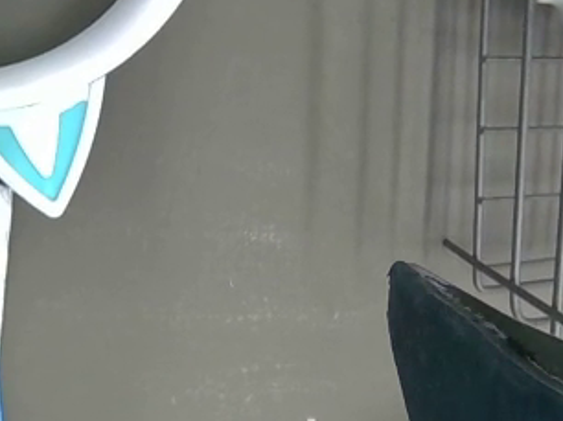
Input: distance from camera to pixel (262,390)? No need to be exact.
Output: 32 cm.
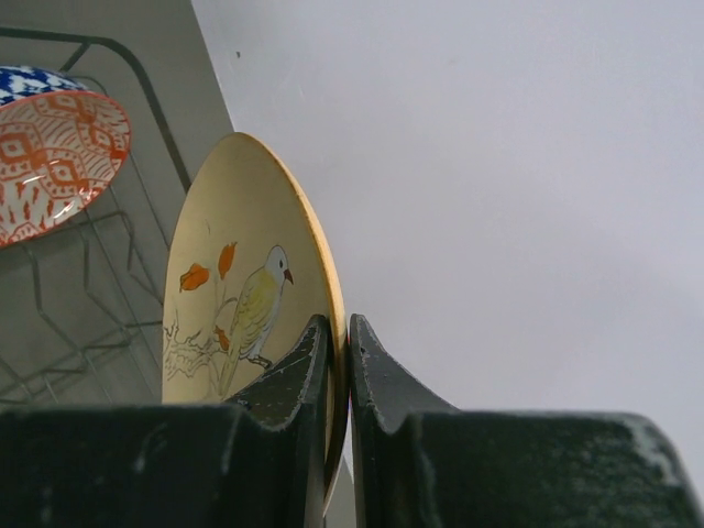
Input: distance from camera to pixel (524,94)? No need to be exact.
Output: 35 cm.
